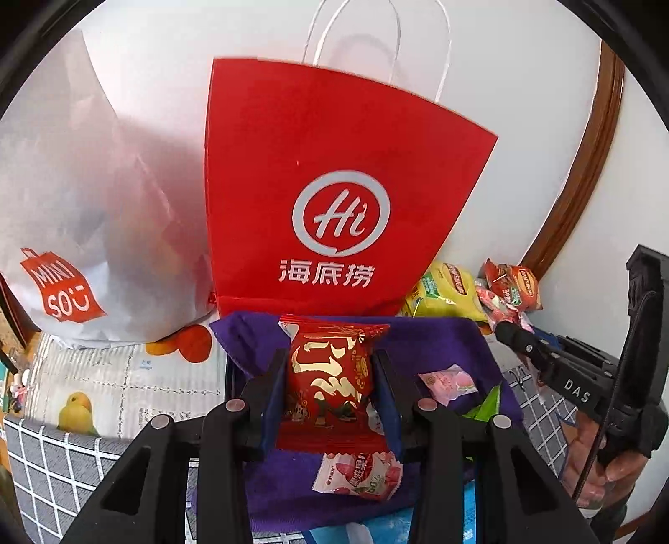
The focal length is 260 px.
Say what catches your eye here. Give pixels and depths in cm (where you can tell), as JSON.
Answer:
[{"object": "green triangular packet", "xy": [487, 408], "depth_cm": 21.4}, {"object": "purple cloth", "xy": [435, 339], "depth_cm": 32.7}, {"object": "red paper bag", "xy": [335, 188], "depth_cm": 19.0}, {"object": "pink candy packet", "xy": [450, 379], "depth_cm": 27.2}, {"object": "white plastic bag", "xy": [71, 201]}, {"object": "strawberry-print packet", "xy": [360, 473], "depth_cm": 18.2}]

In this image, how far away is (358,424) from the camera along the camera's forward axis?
92mm

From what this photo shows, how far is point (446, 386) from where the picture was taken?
26.7 centimetres

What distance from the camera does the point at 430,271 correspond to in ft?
1.222

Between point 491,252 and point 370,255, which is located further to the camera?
point 491,252

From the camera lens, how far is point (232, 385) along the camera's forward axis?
0.701 ft

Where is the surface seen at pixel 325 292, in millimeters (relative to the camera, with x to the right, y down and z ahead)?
(-5, 1, 273)

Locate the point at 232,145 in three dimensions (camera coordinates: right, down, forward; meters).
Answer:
(-0.067, -0.099, 0.147)

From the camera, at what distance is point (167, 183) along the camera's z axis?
8.56 inches

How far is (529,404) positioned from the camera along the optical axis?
284 millimetres

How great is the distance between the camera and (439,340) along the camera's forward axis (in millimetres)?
328

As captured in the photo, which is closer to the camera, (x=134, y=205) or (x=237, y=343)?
(x=134, y=205)

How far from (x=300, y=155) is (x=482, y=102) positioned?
31.3cm

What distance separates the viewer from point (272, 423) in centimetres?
7.6

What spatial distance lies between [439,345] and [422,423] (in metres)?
0.289

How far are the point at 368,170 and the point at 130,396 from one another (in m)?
0.311

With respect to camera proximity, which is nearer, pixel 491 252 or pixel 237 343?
pixel 237 343

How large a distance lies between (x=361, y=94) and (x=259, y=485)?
0.305 meters
